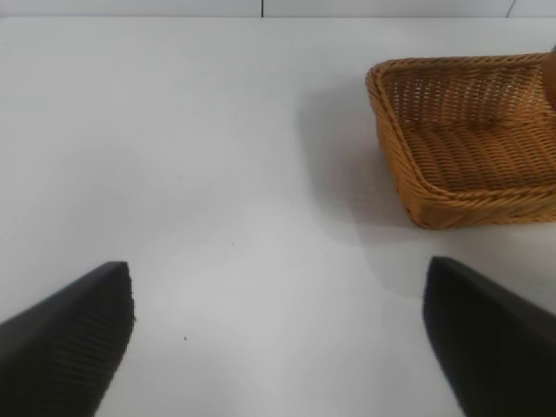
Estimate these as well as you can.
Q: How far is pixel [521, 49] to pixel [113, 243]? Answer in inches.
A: 24.0 inches
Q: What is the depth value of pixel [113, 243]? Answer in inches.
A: 16.3 inches
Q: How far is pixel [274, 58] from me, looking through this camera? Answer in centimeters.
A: 60.9 centimeters
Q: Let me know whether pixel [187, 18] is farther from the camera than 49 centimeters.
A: yes
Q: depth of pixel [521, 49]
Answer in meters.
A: 0.654 meters
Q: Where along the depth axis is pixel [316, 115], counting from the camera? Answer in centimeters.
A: 54.0 centimeters
